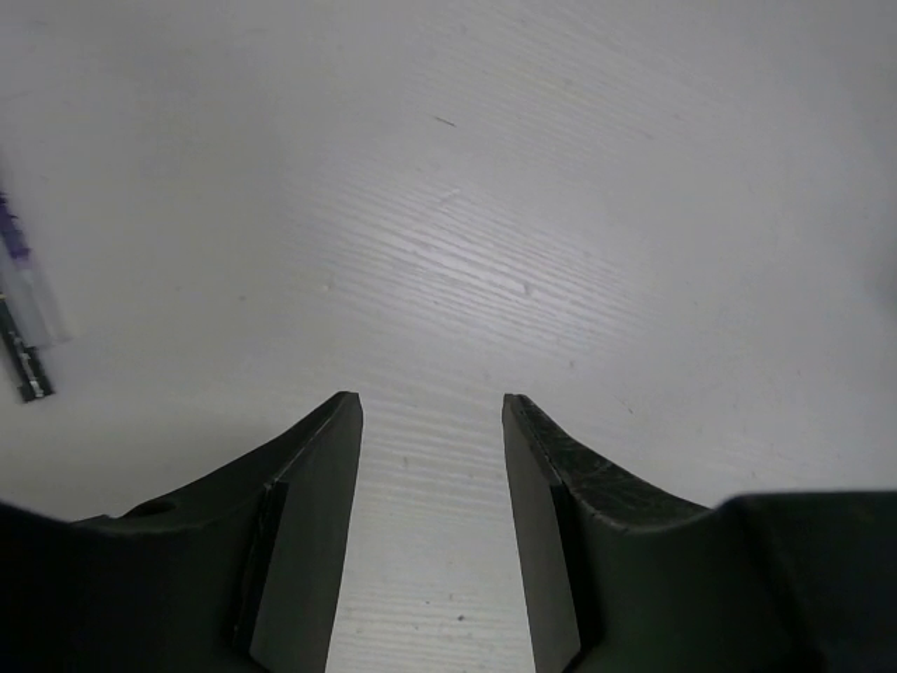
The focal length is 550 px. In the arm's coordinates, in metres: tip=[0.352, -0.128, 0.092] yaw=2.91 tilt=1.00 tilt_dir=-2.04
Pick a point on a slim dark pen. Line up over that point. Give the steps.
Slim dark pen: at (32, 382)
Going straight down, the gripper lands at: (372, 397)
Error right in the image ~ -0.118 m
Error up in the image ~ 0.007 m
Image right, in the arm's axes = (cos(yaw), sin(yaw)) = (cos(2.91), sin(2.91)) = (-0.973, 0.230)
Image up, in the arm's axes = (-sin(yaw), cos(yaw)) = (-0.230, -0.973)
Move = error right * image right + error up * image up = -0.118 * (-0.973, 0.230) + 0.007 * (-0.230, -0.973) = (0.113, -0.034) m
Goal = tip + move = (0.352, -0.128) + (0.113, -0.034) = (0.465, -0.162) m
Length of the move = sqrt(0.113**2 + (-0.034)**2) = 0.118 m
Lined up before moving (within 0.02 m)? 0.118 >= 0.02, so no
